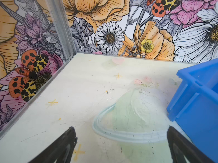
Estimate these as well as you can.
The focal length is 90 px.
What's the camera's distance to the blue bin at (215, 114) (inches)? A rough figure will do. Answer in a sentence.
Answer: The depth is 5 in.
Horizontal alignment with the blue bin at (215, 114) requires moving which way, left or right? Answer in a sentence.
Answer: That's right.
